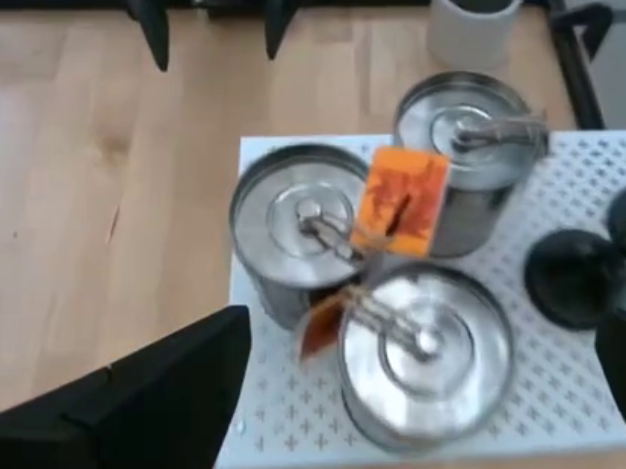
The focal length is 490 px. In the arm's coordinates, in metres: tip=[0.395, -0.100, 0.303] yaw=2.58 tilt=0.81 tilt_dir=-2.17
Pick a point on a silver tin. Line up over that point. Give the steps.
Silver tin: at (424, 392)
Spot straight below the gripper: (400, 400)
Error right in the picture ~ 0.010 m
Error up in the picture ~ 0.004 m
Picture right, in the arm's axes = (cos(yaw), sin(yaw)) = (cos(2.58), sin(2.58)) = (-0.846, 0.533)
Picture up, in the arm's axes = (-sin(yaw), cos(yaw)) = (-0.533, -0.846)
Move = error right * picture right + error up * picture up = 0.010 * (-0.846, 0.533) + 0.004 * (-0.533, -0.846) = (-0.011, 0.002) m
New position = tip + move = (0.395, -0.100) + (-0.011, 0.002) = (0.384, -0.098) m
Length of the move = sqrt((-0.011)**2 + 0.002**2) = 0.011 m
Lined up before moving (within 0.02 m)? 0.011 < 0.02, so yes
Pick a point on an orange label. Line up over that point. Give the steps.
Orange label: at (401, 204)
Spot straight below the gripper: (400, 400)
Error right in the picture ~ 0.000 m
Error up in the picture ~ 0.080 m
Picture right, in the arm's axes = (cos(yaw), sin(yaw)) = (cos(2.58), sin(2.58)) = (-0.846, 0.533)
Picture up, in the arm's axes = (-sin(yaw), cos(yaw)) = (-0.533, -0.846)
Move = error right * picture right + error up * picture up = 0.000 * (-0.846, 0.533) + 0.080 * (-0.533, -0.846) = (-0.043, -0.068) m
New position = tip + move = (0.395, -0.100) + (-0.043, -0.068) = (0.352, -0.168) m
Length of the move = sqrt((-0.043)**2 + (-0.068)**2) = 0.080 m
Lined up before moving (within 0.02 m)? 0.080 >= 0.02, so no
